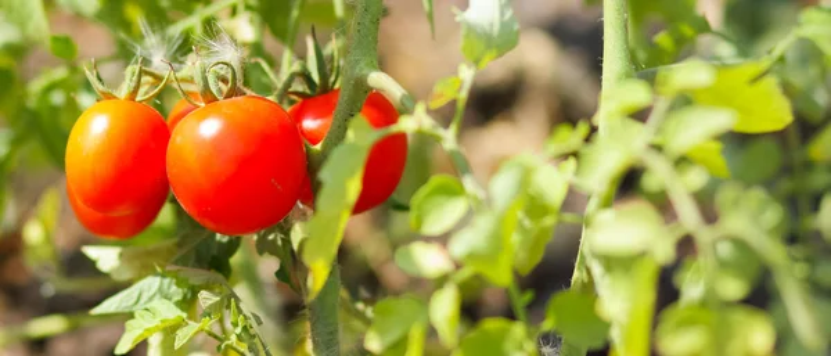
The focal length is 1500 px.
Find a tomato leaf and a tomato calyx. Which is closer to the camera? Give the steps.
Tomato leaf: pixel (335, 202), depth ≈ 41.8 cm
Tomato calyx: pixel (129, 83), depth ≈ 55.0 cm
Compare the depths: 41.8 < 55.0
Closer to the camera: tomato leaf
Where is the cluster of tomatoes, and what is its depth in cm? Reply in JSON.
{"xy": [211, 162], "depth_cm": 50.7}
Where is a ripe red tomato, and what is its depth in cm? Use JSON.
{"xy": [237, 165], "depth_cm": 50.7}
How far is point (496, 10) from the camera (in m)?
0.472
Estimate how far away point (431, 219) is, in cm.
42.6
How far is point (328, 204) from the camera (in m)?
0.418
